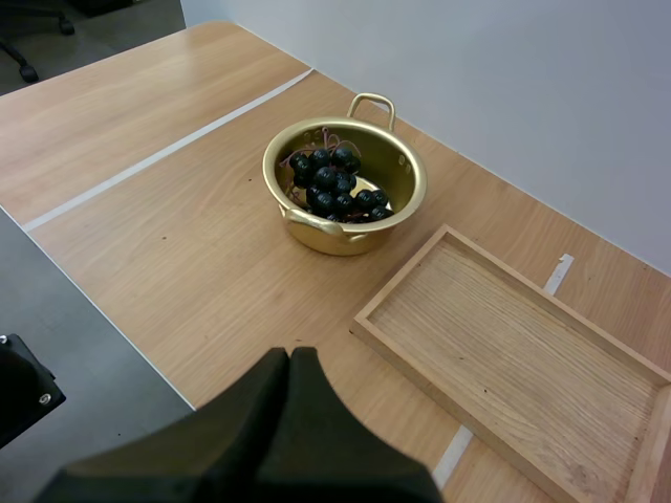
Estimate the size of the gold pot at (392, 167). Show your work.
Physical span ≈ 15.5 cm
Edges: (318, 118), (378, 245)
Span in pixels = √((378 − 318)² + (245 − 118)²) = 140 px
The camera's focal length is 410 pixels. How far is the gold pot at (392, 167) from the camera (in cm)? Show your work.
Depth = focal length × physical span / span in pixels = 410 × 15.5 / 140 = 45.4 cm
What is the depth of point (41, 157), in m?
0.467
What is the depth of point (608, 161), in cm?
44.0
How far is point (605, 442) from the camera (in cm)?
34.3
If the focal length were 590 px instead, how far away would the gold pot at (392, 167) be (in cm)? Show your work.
Depth = focal length × physical span / span in pixels = 590 × 15.5 / 140 = 65.3 cm
